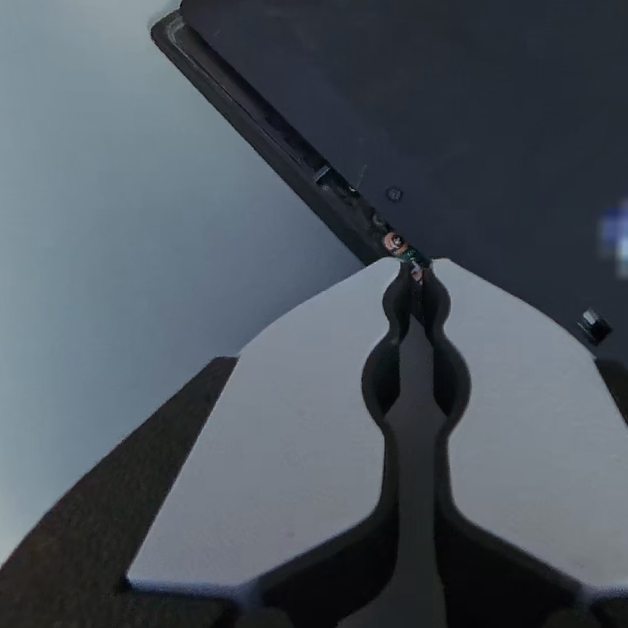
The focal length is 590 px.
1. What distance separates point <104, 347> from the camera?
around 16.9 cm
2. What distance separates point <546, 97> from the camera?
around 16.6 cm
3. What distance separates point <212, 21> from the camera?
around 17.6 cm
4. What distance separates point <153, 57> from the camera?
around 18.9 cm
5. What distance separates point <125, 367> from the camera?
around 16.8 cm
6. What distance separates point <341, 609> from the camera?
around 7.3 cm
